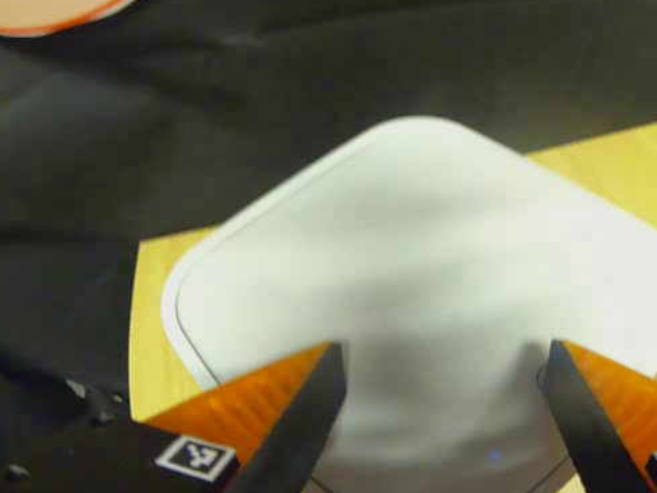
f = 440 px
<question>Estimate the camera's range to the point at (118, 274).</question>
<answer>around 26.3 inches</answer>
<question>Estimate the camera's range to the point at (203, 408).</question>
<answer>around 4.5 inches</answer>
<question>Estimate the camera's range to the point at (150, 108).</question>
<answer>around 14.9 inches</answer>
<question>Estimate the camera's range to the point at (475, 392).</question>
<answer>around 6.5 inches</answer>
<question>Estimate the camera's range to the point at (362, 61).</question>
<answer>around 14.0 inches</answer>
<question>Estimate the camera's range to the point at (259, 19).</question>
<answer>around 11.6 inches</answer>
